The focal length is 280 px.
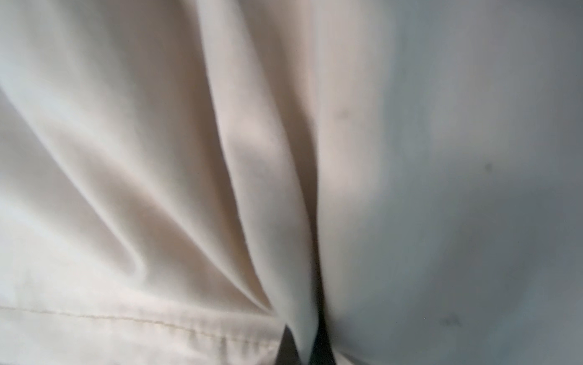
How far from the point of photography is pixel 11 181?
3.27 inches

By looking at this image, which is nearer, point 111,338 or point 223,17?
point 223,17

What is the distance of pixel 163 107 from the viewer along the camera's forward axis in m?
0.069

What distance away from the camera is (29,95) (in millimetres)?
71

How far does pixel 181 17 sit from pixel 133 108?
0.023 metres

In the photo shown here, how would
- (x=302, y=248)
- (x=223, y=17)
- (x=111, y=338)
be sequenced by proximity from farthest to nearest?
(x=111, y=338)
(x=302, y=248)
(x=223, y=17)

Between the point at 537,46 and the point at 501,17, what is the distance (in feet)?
0.038

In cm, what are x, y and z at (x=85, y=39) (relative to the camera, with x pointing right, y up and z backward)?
(-4.6, 3.0, -6.2)

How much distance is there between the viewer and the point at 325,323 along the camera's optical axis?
0.091 metres

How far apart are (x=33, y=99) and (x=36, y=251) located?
5.0 cm

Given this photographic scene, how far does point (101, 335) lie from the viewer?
0.106 m

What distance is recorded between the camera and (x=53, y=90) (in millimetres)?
69

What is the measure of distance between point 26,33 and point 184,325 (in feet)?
0.297

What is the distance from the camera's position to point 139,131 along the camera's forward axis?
70 millimetres

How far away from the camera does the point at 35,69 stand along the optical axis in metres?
0.067

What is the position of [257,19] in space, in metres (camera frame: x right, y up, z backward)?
(-0.008, 0.035, -0.063)

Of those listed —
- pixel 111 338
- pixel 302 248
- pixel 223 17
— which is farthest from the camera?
pixel 111 338

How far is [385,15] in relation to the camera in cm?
6.3

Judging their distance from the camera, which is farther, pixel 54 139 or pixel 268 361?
pixel 268 361

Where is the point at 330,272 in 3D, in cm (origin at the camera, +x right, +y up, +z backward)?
(1.2, -2.5, -8.6)

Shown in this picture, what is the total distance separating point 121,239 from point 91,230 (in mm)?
11

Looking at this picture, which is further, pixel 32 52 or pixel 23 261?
pixel 23 261
